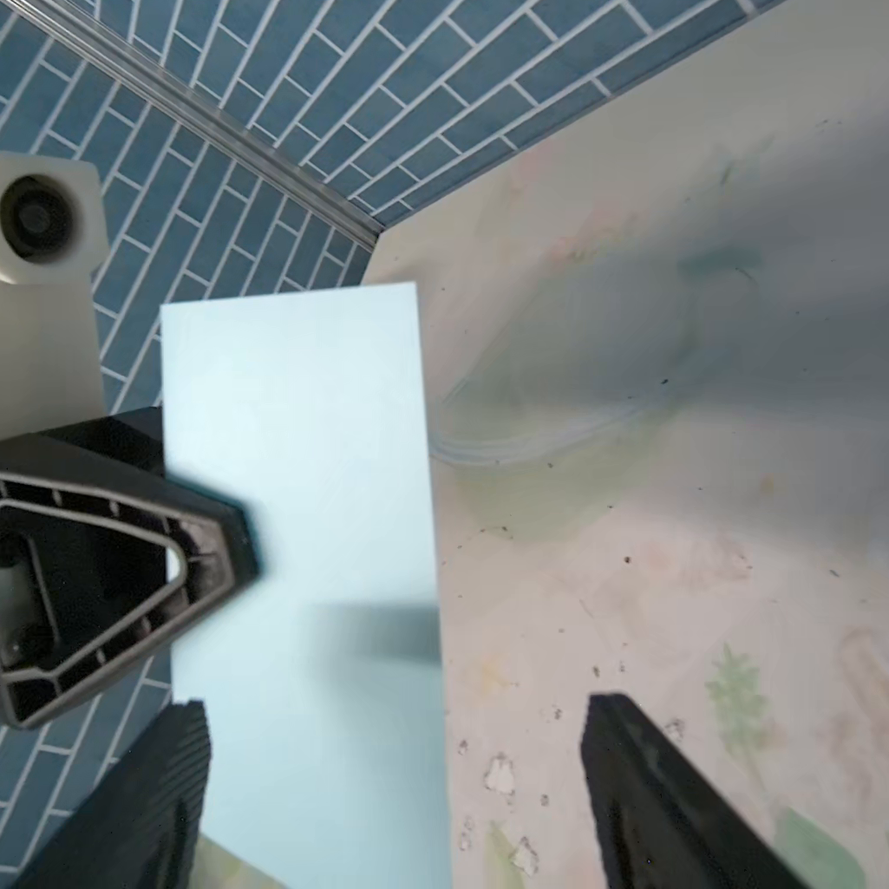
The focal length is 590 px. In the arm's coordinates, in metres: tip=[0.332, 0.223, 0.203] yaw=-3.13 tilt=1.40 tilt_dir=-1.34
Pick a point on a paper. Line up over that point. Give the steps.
Paper: at (304, 434)
Going straight down, the gripper lands: right of the image
Gap right in the image ≈ 0.003 m
Gap up in the image ≈ 0.045 m
Image right, in the arm's axes = (cos(yaw), sin(yaw)) = (cos(-3.13), sin(-3.13)) = (-1.000, -0.012)
Image up, in the arm's axes = (-sin(yaw), cos(yaw)) = (0.012, -1.000)
Move = gap right * image right + gap up * image up = 0.003 * (-1.000, -0.012) + 0.045 * (0.012, -1.000) = (-0.002, -0.045) m
Target = tip + move = (0.332, 0.223) + (-0.002, -0.045) = (0.330, 0.178) m
Length of the move = sqrt((-0.002)^2 + (-0.045)^2) = 0.045 m
Lined up before the move (within 0.02 m)? 0.045 >= 0.02, so no
